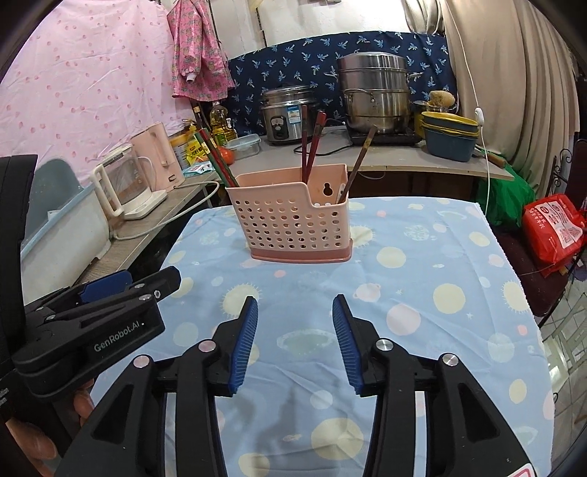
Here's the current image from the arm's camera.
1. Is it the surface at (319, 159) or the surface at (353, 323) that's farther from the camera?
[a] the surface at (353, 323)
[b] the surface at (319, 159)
[b] the surface at (319, 159)
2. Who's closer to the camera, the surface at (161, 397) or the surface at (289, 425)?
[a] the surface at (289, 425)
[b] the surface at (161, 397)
[b] the surface at (161, 397)
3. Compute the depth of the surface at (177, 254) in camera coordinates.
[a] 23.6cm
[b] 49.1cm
[b] 49.1cm
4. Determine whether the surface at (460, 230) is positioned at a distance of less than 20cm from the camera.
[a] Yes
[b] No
[b] No
